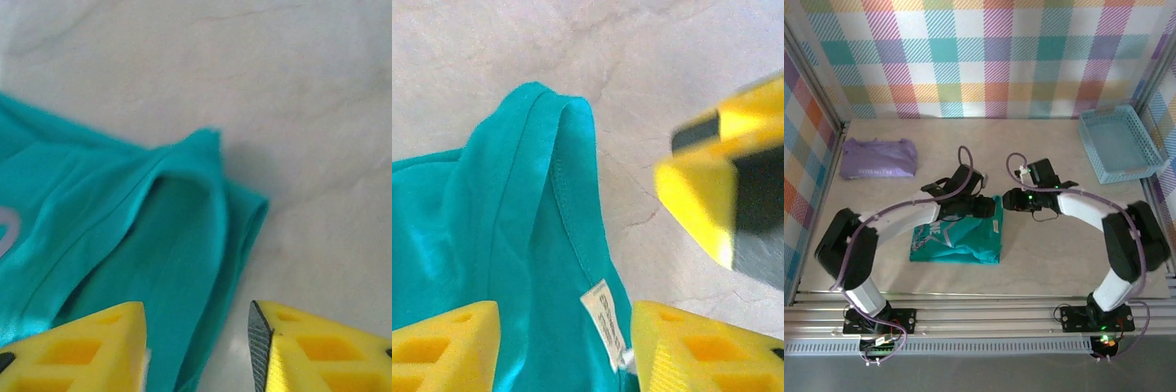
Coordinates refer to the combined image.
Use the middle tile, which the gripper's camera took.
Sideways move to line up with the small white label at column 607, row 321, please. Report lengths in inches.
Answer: 0.8 inches right.
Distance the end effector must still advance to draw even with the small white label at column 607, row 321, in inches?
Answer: 1.7 inches.
